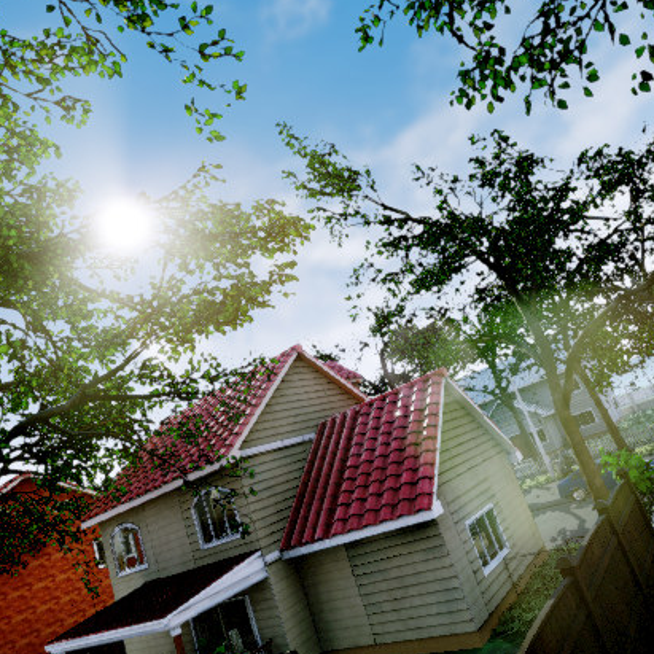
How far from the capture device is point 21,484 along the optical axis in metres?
25.6

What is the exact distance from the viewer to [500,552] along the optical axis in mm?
13888

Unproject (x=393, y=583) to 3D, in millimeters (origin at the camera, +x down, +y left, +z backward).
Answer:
(6609, -1768, -12906)

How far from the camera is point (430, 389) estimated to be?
1494 cm

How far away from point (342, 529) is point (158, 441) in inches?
403

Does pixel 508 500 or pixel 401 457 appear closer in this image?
pixel 401 457

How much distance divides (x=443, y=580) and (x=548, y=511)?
531 inches

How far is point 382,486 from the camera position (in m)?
13.5

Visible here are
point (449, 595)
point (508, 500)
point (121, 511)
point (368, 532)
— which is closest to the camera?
point (449, 595)

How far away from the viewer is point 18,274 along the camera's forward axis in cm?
987

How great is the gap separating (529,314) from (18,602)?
81.8ft

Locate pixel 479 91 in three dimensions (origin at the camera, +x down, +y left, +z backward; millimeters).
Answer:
(-3046, -2009, -6521)

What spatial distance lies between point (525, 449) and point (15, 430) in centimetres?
4121

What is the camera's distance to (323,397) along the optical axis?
19.2 meters

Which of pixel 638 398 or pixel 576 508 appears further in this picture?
pixel 638 398

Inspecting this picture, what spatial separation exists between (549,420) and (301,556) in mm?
34272

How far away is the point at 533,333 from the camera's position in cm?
1554

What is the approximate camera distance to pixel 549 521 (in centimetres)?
2091

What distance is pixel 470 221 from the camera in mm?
13341

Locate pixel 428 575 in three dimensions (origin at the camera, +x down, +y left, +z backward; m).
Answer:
(6.14, -2.55, -12.30)

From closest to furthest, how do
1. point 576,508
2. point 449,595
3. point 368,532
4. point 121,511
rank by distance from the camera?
point 449,595
point 368,532
point 121,511
point 576,508

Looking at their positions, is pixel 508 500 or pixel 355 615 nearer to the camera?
pixel 355 615

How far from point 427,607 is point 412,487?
9.48ft
